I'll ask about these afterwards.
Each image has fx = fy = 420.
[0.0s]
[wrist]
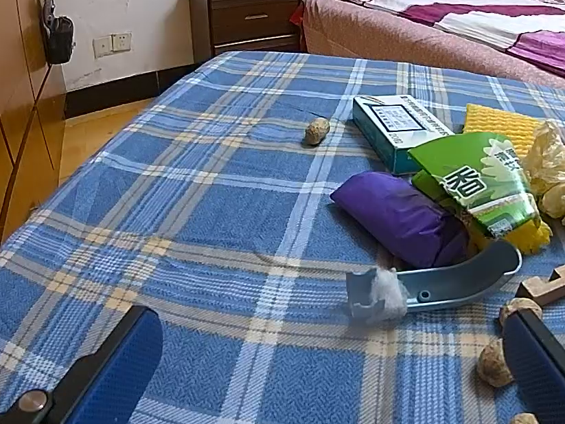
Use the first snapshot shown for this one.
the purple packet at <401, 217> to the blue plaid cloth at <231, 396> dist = 10.8cm
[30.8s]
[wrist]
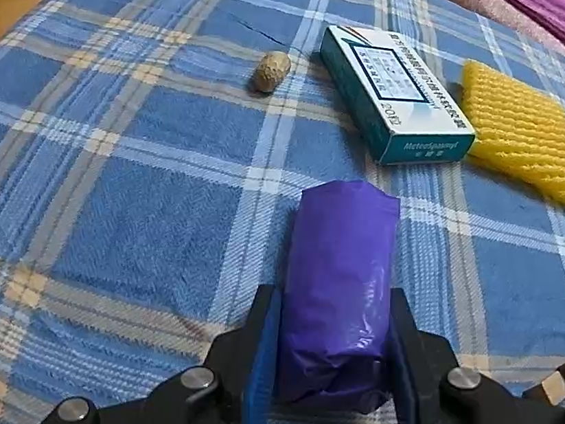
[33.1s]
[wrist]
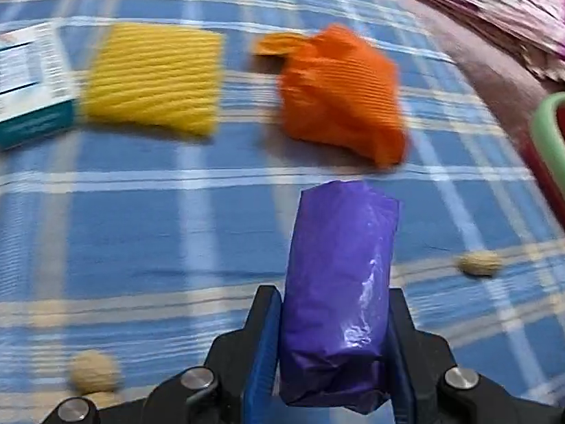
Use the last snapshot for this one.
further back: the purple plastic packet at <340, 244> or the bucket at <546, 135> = the bucket
